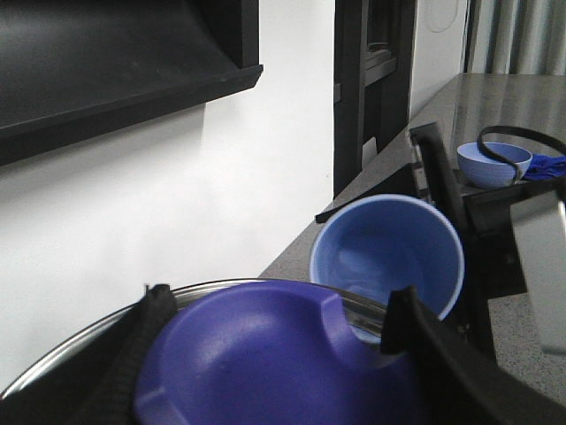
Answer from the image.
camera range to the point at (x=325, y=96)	76 cm
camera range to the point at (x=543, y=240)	20 cm
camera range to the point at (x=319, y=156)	79 cm
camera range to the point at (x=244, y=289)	11 cm
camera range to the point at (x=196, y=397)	9 cm
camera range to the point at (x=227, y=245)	57 cm
